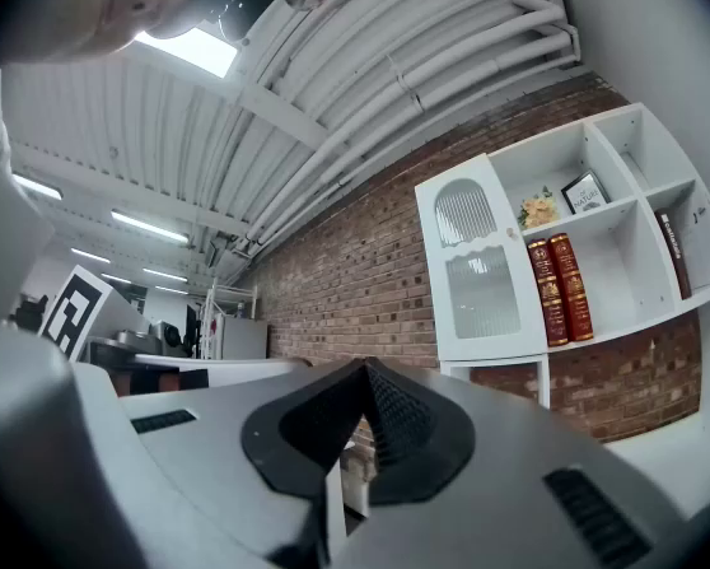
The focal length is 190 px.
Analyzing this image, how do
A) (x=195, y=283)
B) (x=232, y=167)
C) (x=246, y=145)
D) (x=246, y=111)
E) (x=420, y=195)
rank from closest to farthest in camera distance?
(x=420, y=195) < (x=246, y=111) < (x=246, y=145) < (x=232, y=167) < (x=195, y=283)

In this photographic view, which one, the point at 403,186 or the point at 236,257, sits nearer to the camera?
the point at 403,186

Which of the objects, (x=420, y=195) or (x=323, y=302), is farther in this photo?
(x=323, y=302)

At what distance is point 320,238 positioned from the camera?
5.939ft

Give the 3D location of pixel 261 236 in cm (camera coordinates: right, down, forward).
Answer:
(-124.9, -62.2, 238.2)

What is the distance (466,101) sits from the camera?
2.331 feet

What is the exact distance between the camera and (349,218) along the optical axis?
1526mm

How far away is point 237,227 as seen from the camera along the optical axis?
8.793 ft

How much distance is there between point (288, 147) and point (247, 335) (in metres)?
2.004

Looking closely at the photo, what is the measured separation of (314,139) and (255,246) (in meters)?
1.834

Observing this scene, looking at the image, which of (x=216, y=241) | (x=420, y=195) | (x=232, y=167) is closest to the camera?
(x=420, y=195)

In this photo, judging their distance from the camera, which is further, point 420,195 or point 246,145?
point 246,145

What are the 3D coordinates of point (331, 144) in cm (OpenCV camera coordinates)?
(-17.2, -93.4, 109.7)

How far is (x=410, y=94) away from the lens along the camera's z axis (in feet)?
2.579

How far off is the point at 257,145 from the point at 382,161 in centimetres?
120.4

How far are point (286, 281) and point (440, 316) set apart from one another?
193.3 centimetres

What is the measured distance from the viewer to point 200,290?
162.04 inches

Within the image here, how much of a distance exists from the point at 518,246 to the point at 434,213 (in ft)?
1.005

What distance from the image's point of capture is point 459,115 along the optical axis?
33.14 inches

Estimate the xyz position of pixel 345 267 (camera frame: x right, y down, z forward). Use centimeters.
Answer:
(-7.3, -12.4, 144.0)

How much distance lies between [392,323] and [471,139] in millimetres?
1190

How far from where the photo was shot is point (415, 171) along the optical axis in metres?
1.102

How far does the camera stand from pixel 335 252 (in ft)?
5.167
